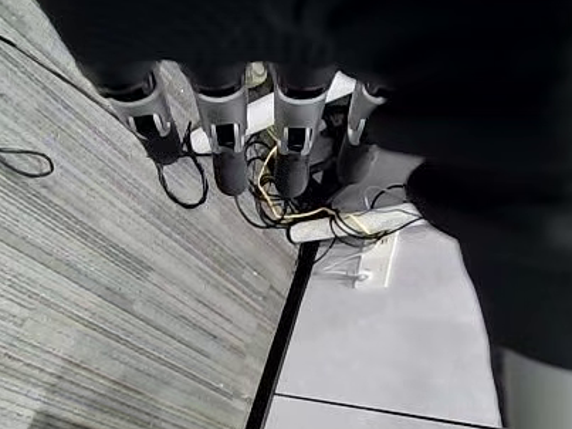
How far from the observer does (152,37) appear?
8.2cm

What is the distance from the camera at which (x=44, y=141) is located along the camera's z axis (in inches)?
29.19

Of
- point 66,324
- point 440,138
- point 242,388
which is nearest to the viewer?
point 440,138

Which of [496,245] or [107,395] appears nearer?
[496,245]

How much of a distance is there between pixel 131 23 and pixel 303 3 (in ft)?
0.11

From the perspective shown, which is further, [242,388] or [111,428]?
[242,388]

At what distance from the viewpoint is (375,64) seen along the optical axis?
6.5 centimetres

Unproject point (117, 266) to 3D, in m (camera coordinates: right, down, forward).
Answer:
(-0.315, 0.098, 0.816)

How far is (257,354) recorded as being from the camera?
1.07 metres

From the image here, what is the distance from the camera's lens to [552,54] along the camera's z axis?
4.8 centimetres

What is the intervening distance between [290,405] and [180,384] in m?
0.24

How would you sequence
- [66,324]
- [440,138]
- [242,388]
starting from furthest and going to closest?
[242,388] > [66,324] > [440,138]

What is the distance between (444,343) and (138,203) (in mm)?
641

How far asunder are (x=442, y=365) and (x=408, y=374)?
6.5 cm

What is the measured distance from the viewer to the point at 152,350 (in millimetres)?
856

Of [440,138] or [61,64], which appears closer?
[440,138]

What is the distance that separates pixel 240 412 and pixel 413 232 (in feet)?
1.91

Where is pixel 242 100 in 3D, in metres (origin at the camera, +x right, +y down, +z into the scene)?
(-0.015, -0.038, 0.152)

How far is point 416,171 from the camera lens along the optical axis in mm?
74

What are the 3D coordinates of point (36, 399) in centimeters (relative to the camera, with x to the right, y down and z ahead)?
(-40.3, 30.0, 69.2)

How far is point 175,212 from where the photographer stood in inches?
36.26

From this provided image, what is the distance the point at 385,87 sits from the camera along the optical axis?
0.220 ft

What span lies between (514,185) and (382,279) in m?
0.95
